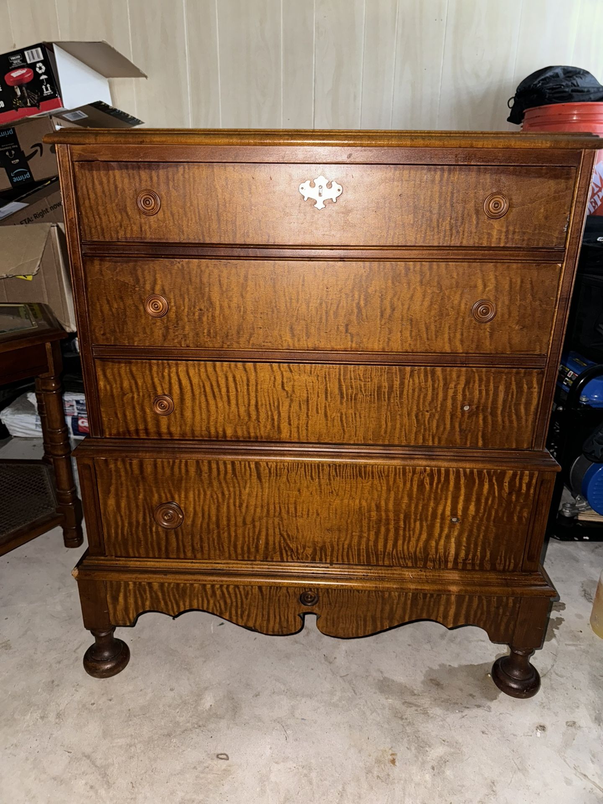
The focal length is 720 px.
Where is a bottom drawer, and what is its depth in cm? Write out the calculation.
Position in the image: (313, 511)
Edges: (84, 501), (528, 517)
Apparent size = sqrt((528 - 84)^2 + (517 - 501)^2) = 444 px
True size: about 86.8 cm
Distance from the camera = focal length * true size / apparent size = 720 * 86.8 / 444 = 140.8 cm
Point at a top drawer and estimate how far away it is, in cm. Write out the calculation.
Position in the image: (335, 222)
Edges: (78, 202), (568, 206)
Apparent size = sqrt((568 - 78)^2 + (206 - 202)^2) = 490 px
True size: about 85.0 cm
Distance from the camera = focal length * true size / apparent size = 720 * 85.0 / 490 = 124.9 cm
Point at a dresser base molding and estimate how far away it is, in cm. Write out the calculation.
Position in the image: (322, 599)
Edges: (81, 595), (547, 615)
Apparent size = sqrt((547 - 81)^2 + (615 - 595)^2) = 466 px
True size: about 94.1 cm
Distance from the camera = focal length * true size / apparent size = 720 * 94.1 / 466 = 145.4 cm
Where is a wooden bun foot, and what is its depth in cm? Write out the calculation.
Position in the image: (105, 655)
Edges: (96, 678), (114, 629)
Apparent size = sqrt((114 - 96)^2 + (678 - 629)^2) = 52 px
True size: about 11.0 cm
Distance from the camera = focal length * true size / apparent size = 720 * 11.0 / 52 = 152.3 cm
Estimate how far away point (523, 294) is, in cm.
127.6
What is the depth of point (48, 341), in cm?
173.0
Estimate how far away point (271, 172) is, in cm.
123.0
